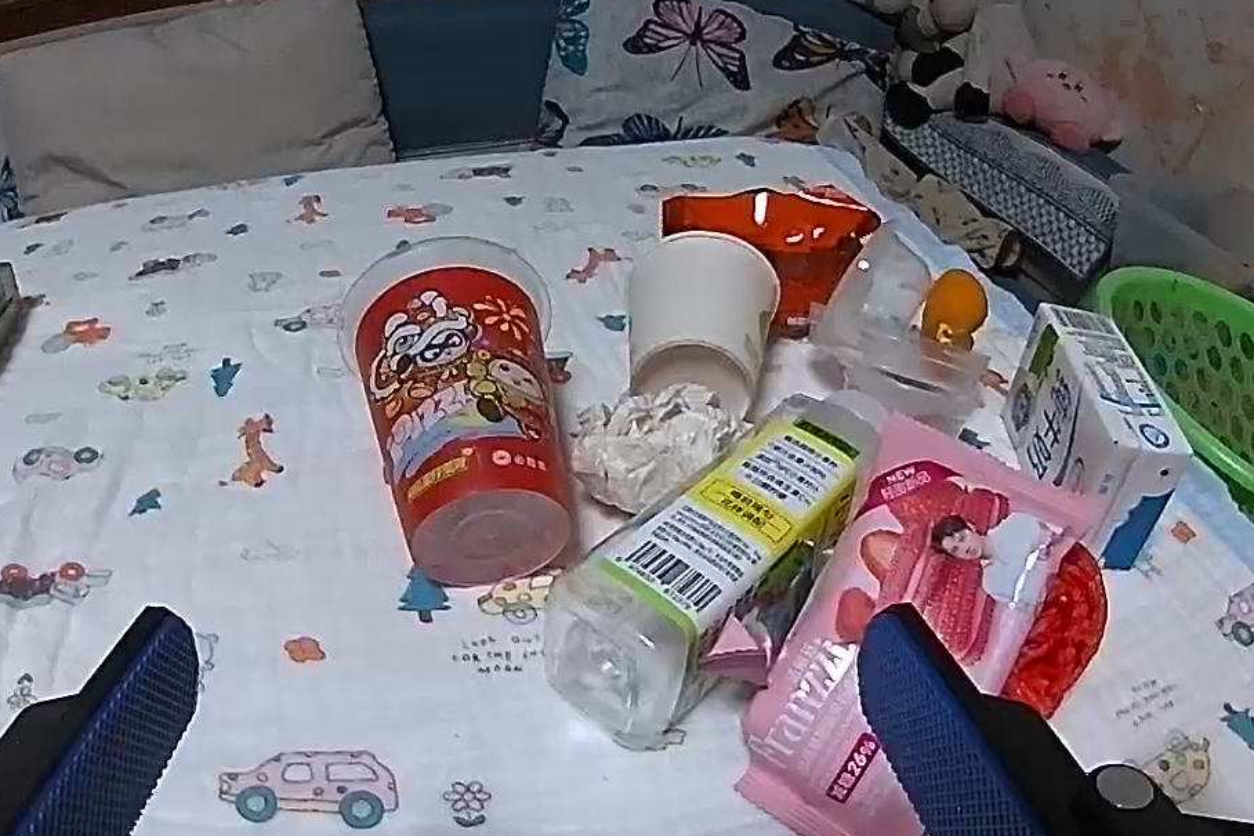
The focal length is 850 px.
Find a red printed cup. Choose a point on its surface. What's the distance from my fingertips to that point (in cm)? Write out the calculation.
Where the fingertips would meet: pixel (519, 599), depth: about 13.1 cm
Red printed cup: pixel (442, 328), depth: about 31.0 cm
Ahead = object depth - fingertip depth = 31.0 - 13.1 = 17.9 cm
Right of the fingertips: about -2.8 cm
Down from the fingertips: about -5.3 cm
Total distance = sqrt(ahead^2 + right^2 + down^2) = sqrt(17.9^2 + (-2.8)^2 + (-5.3)^2) = 18.9 cm
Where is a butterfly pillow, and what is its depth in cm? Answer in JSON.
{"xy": [649, 65], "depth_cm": 127.1}
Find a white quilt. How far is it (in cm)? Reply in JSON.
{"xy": [174, 433], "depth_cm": 38.3}
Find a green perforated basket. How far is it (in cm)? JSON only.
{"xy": [1249, 433], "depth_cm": 46.7}
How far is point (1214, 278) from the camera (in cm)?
70.9
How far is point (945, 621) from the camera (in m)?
0.22
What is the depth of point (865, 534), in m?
0.24
